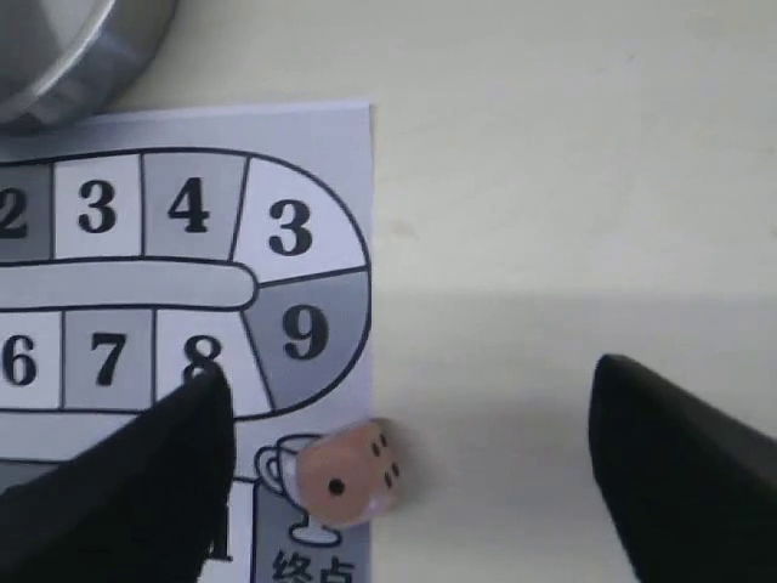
Q1. Hey, how wide's the die, in centimetres?
A1. 3.8cm.

